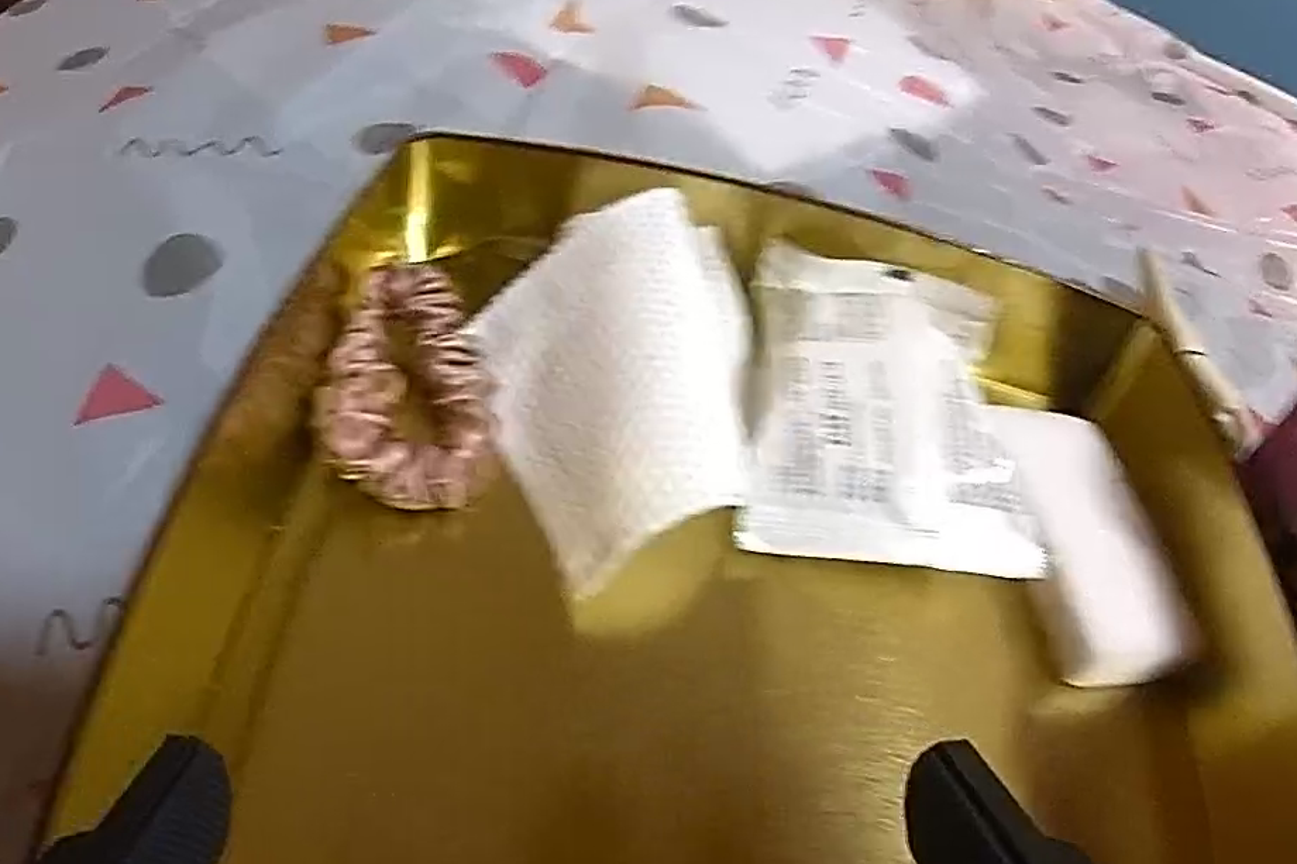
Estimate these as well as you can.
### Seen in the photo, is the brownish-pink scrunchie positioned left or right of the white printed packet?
left

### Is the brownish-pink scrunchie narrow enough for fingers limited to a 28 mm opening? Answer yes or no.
no

